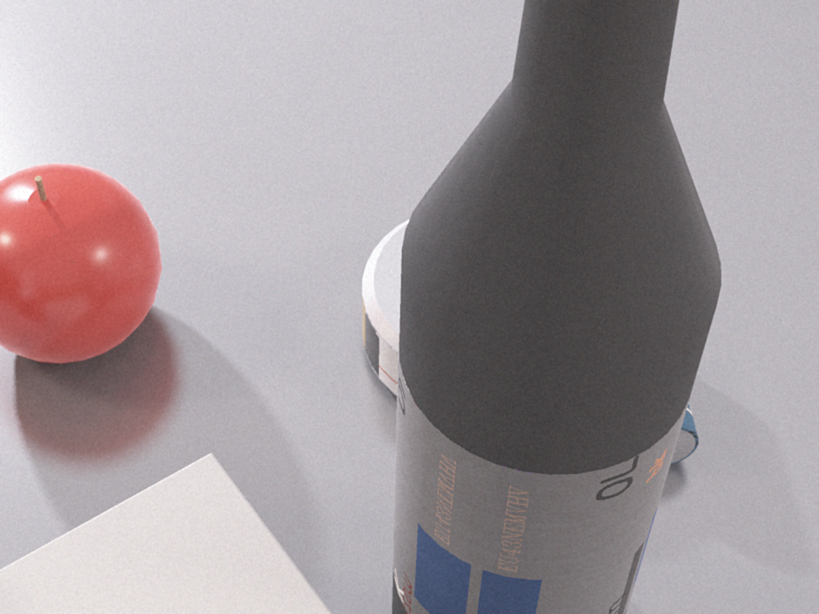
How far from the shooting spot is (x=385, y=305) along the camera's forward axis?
0.53m

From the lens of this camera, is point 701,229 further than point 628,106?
Yes

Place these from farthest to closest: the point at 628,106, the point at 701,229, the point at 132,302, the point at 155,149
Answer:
the point at 155,149
the point at 132,302
the point at 701,229
the point at 628,106

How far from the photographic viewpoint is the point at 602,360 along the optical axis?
1.029 feet

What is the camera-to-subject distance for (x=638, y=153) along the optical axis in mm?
294

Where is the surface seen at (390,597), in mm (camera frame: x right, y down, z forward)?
(-6, 99, 489)

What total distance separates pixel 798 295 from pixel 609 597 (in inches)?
8.52

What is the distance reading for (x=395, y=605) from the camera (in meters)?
0.46

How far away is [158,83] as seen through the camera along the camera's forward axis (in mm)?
651

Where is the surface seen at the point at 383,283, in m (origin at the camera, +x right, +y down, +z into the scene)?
(-0.010, -0.009, 0.532)

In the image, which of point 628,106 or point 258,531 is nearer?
point 628,106

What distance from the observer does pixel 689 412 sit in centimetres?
51.5

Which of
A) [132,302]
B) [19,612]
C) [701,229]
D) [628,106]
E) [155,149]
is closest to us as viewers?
[628,106]

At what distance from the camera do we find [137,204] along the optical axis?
53.2cm

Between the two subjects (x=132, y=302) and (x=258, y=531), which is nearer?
(x=258, y=531)

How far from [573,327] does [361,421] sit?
23.5 cm

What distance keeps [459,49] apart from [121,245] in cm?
22.6

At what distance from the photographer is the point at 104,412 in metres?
0.54

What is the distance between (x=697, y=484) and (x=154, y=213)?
249 millimetres

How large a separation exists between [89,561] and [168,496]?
0.03m

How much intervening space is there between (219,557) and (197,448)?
0.11m

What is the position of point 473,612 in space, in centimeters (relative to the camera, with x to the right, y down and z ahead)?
(1.8, 8.6, 40.5)

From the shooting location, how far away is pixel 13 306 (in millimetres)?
503
